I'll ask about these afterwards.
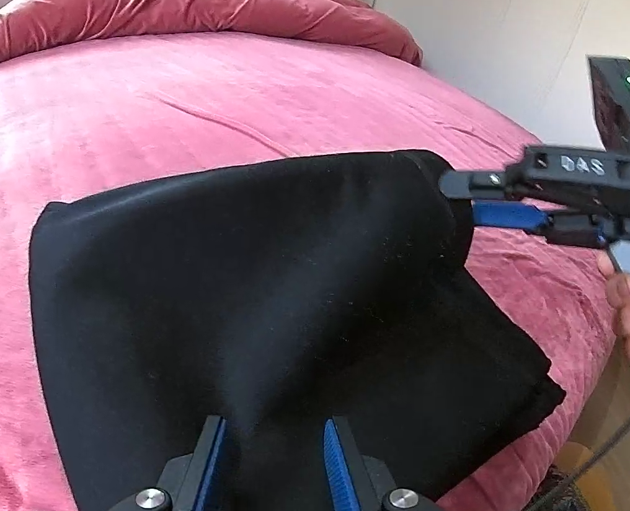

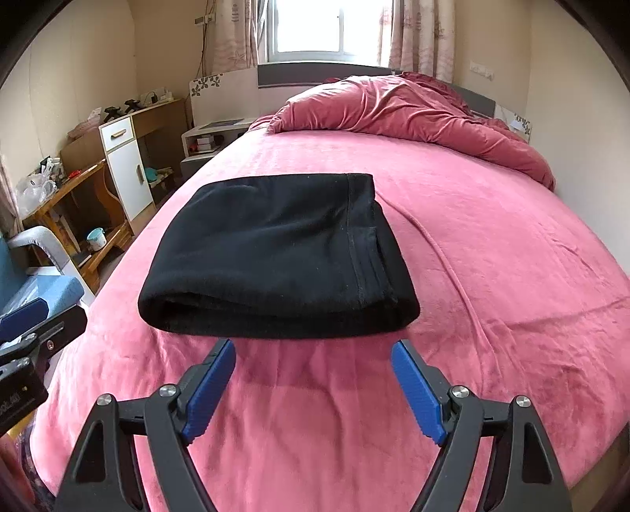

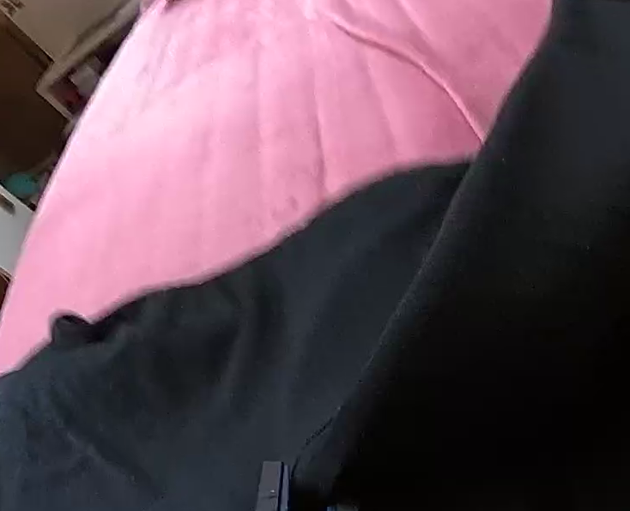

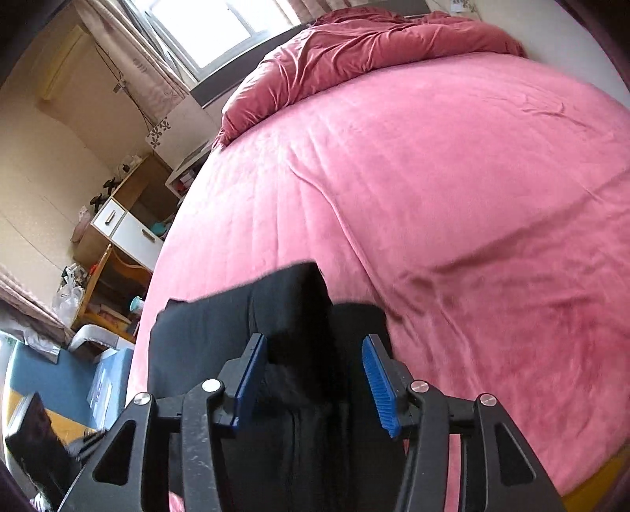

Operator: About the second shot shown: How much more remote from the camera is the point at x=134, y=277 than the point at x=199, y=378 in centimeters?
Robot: Something like 23.2 cm.
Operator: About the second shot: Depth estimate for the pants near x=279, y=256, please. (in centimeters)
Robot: 24.0 cm from the camera.
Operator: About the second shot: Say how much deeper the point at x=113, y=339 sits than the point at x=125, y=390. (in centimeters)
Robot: 4.3 cm behind.
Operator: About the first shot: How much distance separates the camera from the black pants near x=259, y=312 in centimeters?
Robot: That's 16.3 cm.
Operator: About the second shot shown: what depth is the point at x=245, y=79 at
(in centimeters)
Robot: Roughly 125.8 cm from the viewpoint.
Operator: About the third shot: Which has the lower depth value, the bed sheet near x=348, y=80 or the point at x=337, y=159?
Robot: The point at x=337, y=159 is closest.
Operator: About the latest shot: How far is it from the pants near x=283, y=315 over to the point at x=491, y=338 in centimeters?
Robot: Around 17.2 cm, point to point.
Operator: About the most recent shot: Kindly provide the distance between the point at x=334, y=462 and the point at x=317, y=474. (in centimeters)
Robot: Around 1.3 cm, point to point.
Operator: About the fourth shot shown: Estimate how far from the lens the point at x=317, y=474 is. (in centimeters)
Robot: About 10.7 cm from the camera.
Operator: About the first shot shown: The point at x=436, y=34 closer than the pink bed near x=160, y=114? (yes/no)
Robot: no
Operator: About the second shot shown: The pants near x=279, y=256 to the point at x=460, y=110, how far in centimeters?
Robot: It comes to 176.1 cm.
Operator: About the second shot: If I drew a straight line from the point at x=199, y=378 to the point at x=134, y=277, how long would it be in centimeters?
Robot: It comes to 33.7 cm.
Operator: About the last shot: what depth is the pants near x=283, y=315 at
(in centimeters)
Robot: Depth: 12.0 cm.
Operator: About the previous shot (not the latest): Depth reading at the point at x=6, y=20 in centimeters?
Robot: That's 170.2 cm.
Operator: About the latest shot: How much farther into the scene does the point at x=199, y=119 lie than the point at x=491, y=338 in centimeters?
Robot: Depth difference is 123.5 cm.
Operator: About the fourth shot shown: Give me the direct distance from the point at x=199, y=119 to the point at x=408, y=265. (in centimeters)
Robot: I'd say 189.4 cm.
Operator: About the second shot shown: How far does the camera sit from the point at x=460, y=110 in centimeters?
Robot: 114.2 cm, roughly.
